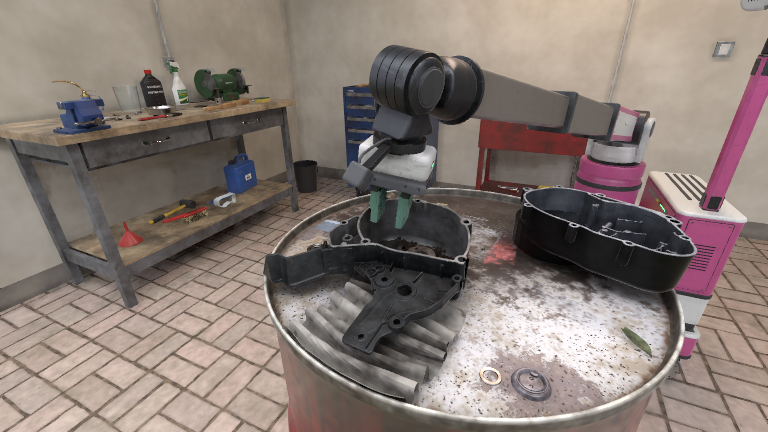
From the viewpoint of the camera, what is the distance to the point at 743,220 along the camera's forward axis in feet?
3.48

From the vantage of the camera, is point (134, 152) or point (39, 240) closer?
point (134, 152)

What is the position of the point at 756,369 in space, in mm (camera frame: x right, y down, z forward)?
(1507, 621, 1390)

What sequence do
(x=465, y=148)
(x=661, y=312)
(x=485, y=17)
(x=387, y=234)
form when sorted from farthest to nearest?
(x=465, y=148), (x=485, y=17), (x=387, y=234), (x=661, y=312)

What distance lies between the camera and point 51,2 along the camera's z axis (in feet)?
5.77

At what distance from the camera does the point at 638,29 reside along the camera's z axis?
7.296 feet

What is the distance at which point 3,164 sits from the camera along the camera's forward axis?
1697 mm

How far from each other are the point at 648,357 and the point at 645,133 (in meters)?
1.16

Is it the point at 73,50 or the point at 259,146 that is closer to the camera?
the point at 73,50

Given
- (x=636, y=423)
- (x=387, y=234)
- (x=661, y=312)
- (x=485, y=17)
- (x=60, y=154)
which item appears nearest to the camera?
(x=636, y=423)

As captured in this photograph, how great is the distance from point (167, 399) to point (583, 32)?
310.9cm

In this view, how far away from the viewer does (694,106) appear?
225.1cm

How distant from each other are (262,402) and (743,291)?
247.9 cm

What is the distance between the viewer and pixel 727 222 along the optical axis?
1.08 m

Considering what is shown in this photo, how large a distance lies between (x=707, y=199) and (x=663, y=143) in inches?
64.26

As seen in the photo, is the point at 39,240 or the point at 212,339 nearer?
the point at 212,339

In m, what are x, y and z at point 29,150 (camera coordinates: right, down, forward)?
(-1.664, -0.308, 1.613)

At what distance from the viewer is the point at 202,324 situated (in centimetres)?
167.2

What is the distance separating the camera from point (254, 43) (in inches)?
116.49

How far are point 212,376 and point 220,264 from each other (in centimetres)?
91.1

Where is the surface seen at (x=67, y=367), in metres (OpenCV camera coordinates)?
(-1.332, 0.637, 1.445)

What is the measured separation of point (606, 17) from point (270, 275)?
279.7cm

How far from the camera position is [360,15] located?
2.94 meters
